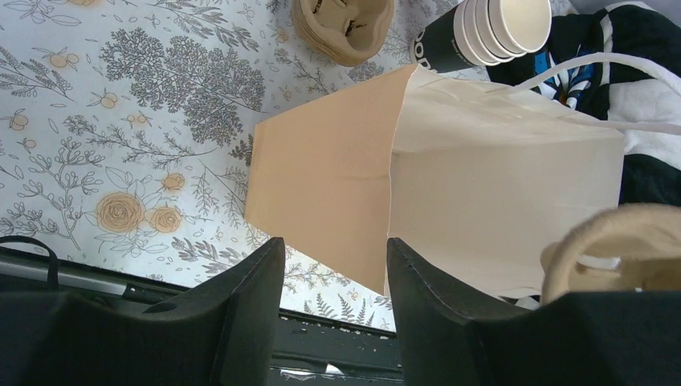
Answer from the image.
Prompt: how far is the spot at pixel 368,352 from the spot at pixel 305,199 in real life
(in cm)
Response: 33.9 centimeters

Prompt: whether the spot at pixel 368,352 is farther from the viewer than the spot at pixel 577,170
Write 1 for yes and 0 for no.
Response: 1

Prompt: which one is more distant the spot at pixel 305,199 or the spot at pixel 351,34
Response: the spot at pixel 351,34

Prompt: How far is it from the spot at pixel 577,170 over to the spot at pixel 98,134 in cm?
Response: 41.7 centimeters

